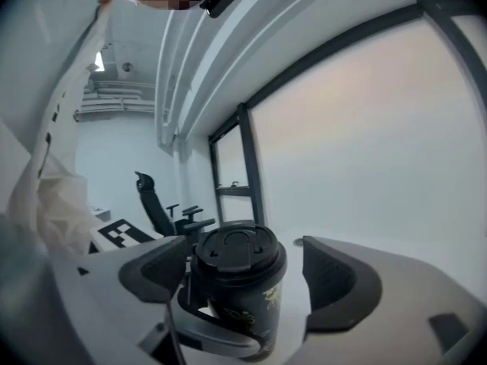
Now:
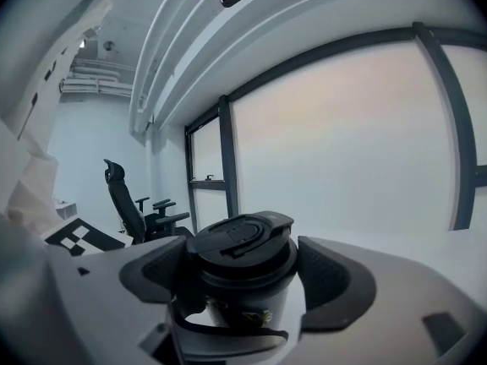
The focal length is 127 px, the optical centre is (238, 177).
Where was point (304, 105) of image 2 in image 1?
[322, 103]
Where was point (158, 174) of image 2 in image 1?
[186, 182]
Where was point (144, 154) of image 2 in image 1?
[172, 164]
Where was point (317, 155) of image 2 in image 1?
[341, 156]
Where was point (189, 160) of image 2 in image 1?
[215, 168]
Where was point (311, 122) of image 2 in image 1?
[331, 121]
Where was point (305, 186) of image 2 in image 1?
[330, 189]
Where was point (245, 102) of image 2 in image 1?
[263, 108]
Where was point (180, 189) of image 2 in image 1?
[208, 196]
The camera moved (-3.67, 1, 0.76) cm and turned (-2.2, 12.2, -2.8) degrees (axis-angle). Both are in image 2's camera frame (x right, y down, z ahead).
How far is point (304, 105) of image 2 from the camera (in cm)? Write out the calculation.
Same point in image 1: (322, 103)
Lens distortion: too large to triangulate
Estimated depth: about 74.7 cm
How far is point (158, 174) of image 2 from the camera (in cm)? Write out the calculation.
Same point in image 1: (186, 182)
Lens distortion: too large to triangulate
Estimated depth: about 219.4 cm
